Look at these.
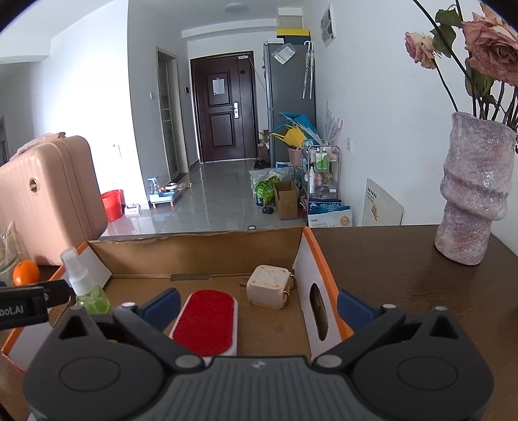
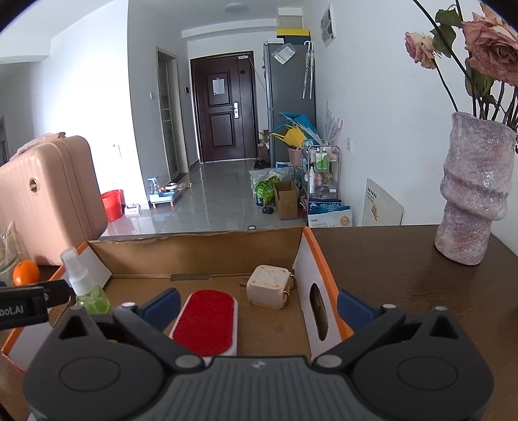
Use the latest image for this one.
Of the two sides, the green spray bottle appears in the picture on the left.
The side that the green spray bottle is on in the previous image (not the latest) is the left.
